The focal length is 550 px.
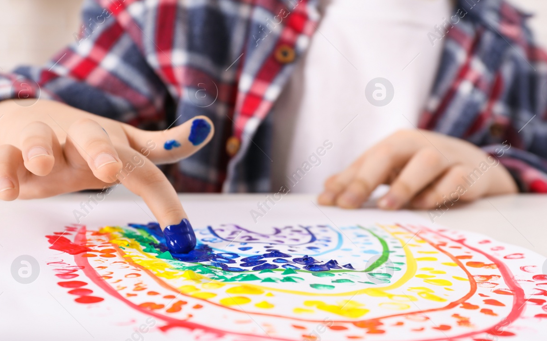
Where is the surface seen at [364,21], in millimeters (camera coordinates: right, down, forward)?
(125, -205, 753)

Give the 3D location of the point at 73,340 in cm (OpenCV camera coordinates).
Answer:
(-8, 6, 21)

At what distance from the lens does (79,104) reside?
1.98ft

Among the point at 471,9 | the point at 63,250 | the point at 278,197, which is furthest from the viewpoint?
the point at 471,9

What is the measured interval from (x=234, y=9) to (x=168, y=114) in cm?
16

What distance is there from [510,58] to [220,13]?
43cm

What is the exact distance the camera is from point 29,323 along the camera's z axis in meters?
0.22

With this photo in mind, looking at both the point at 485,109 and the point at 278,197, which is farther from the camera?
the point at 485,109

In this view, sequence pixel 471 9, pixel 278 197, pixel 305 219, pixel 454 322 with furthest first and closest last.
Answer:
1. pixel 471 9
2. pixel 278 197
3. pixel 305 219
4. pixel 454 322

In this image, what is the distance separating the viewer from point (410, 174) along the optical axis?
500 millimetres

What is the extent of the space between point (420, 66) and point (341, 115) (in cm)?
14

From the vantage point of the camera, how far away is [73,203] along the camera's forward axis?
1.46 feet

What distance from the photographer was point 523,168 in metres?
0.66

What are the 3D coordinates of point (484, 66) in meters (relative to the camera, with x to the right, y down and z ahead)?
(0.30, -0.15, 0.77)

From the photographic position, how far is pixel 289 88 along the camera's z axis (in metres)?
0.72

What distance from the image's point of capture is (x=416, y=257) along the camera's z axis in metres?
0.34

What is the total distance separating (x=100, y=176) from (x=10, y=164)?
7cm

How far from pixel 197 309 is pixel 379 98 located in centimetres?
56

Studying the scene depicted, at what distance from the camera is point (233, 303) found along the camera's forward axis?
0.83ft

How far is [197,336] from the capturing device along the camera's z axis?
216 millimetres

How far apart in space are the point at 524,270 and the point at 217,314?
0.19 meters

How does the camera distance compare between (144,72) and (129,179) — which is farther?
(144,72)

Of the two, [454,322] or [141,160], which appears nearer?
[454,322]
